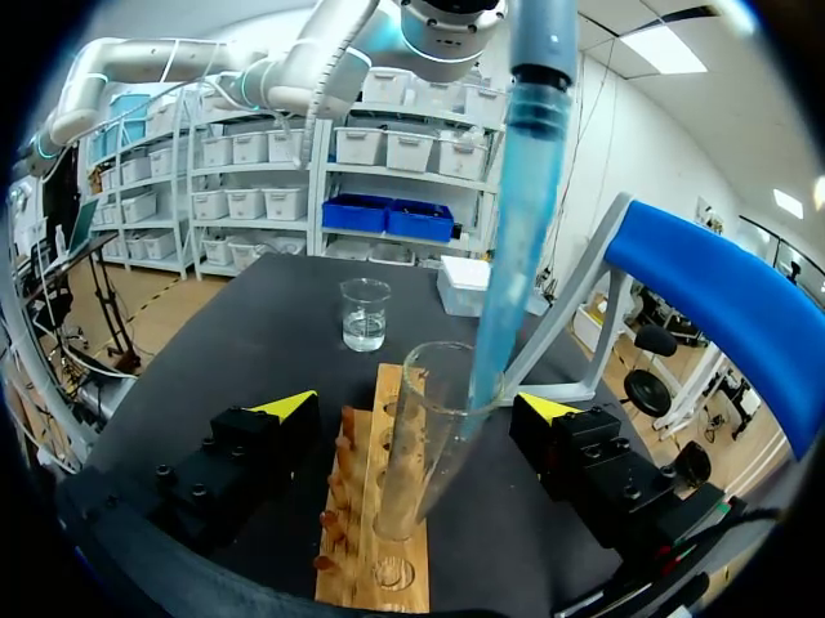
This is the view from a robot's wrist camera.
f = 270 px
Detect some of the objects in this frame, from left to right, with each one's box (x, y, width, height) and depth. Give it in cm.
1. white storage bin: [192, 189, 37, 31]; 151.7 cm
2. white storage bin: [202, 136, 31, 31]; 138.6 cm
3. white storage bin: [226, 189, 38, 31]; 158.7 cm
4. white storage bin: [232, 133, 36, 32]; 140.4 cm
5. white storage bin: [262, 188, 46, 32]; 162.6 cm
6. blue plastic bin: [322, 194, 71, 39]; 159.8 cm
7. white storage bin: [335, 127, 49, 39]; 140.5 cm
8. glass beaker: [340, 278, 51, 73]; 36.2 cm
9. white storage bin: [362, 68, 49, 36]; 124.8 cm
10. white storage bin: [369, 243, 46, 24]; 206.8 cm
11. blue plastic bin: [387, 200, 67, 42]; 162.8 cm
12. white storage bin: [387, 131, 49, 42]; 142.1 cm
13. white storage bin: [437, 256, 53, 61]; 45.2 cm
14. white storage bin: [438, 139, 49, 41]; 146.3 cm
15. white storage bin: [465, 85, 42, 42]; 134.1 cm

